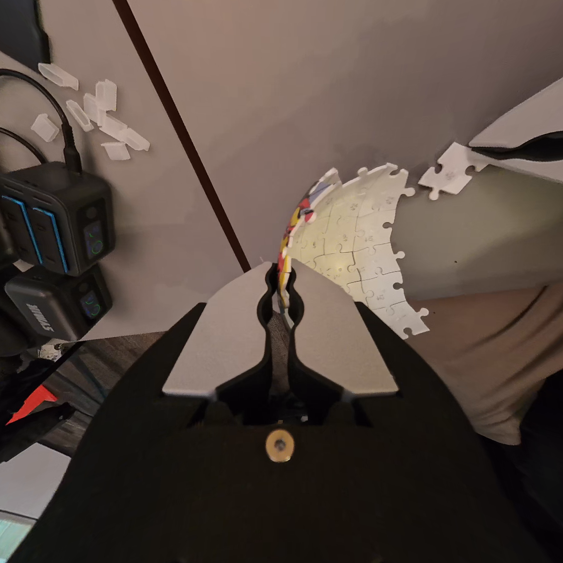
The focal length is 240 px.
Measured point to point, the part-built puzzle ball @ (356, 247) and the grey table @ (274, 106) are 10.6 cm apart.
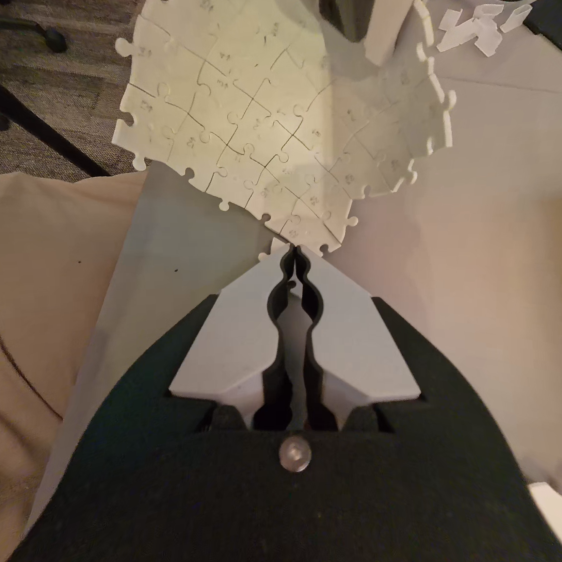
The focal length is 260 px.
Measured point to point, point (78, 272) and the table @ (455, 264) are 26.6 cm apart.
